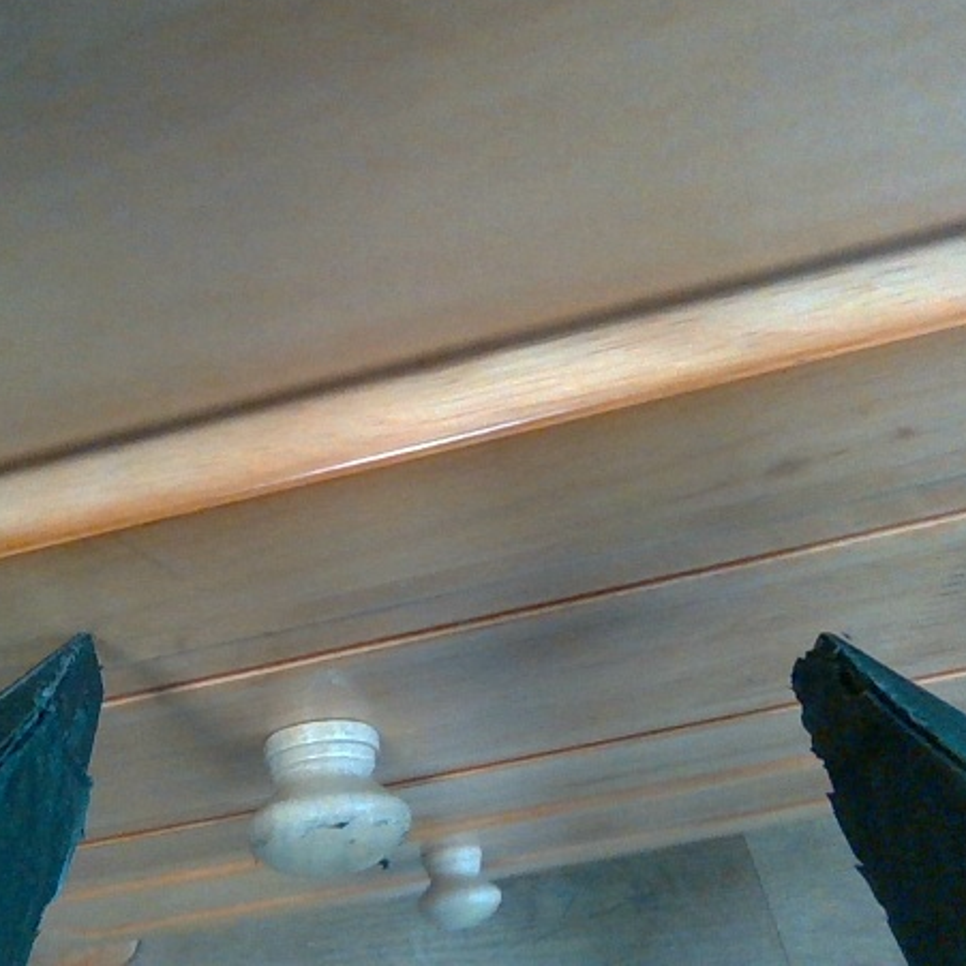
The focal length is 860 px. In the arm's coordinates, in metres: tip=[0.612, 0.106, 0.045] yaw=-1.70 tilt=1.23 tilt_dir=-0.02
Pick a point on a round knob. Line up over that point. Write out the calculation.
Round knob: pixel (330, 825)
Where the gripper would land: (435, 653)
Offset right in the image ~ -0.023 m
Offset up in the image ~ -0.009 m
Image right, in the arm's axes = (cos(yaw), sin(yaw)) = (cos(-1.70), sin(-1.70)) = (-0.129, -0.992)
Image up, in the arm's axes = (-sin(yaw), cos(yaw)) = (0.992, -0.129)
Move = offset right * image right + offset up * image up = -0.023 * (-0.129, -0.992) + (-0.009) * (0.992, -0.129) = (-0.006, 0.024) m
Goal = tip + move = (0.612, 0.106) + (-0.006, 0.024) = (0.606, 0.130) m
Length of the move = sqrt((-0.006)**2 + 0.024**2) = 0.025 m
Already lined up (within 0.02 m)? 0.025 >= 0.02, so no
